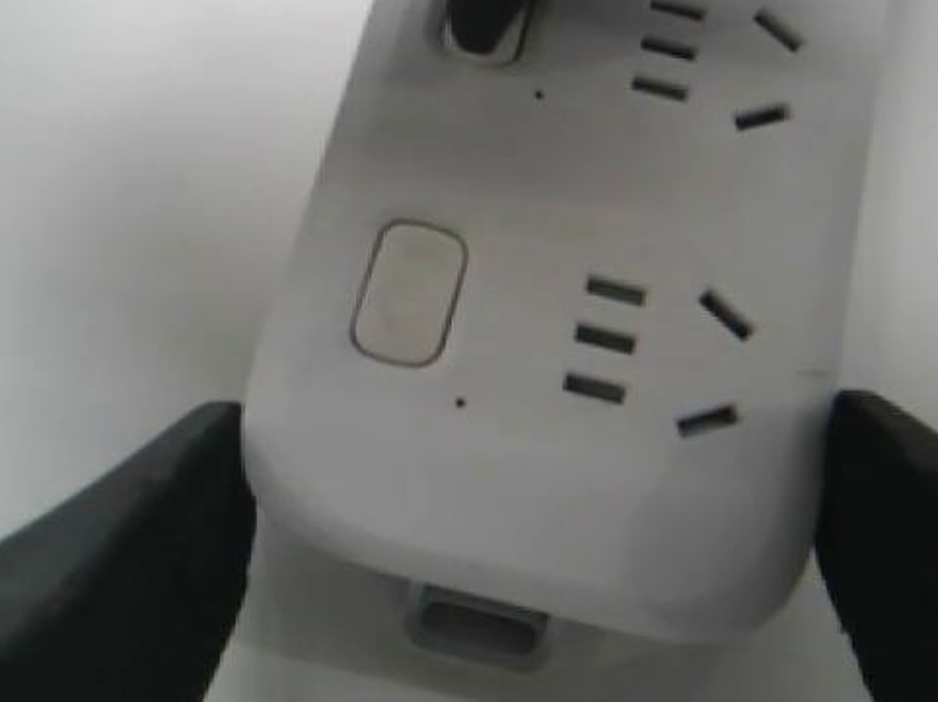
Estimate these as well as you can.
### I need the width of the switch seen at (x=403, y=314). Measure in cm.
roughly 1.0 centimetres

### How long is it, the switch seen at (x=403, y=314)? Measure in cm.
roughly 1.7 centimetres

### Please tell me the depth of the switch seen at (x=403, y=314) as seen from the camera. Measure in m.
roughly 0.110 metres

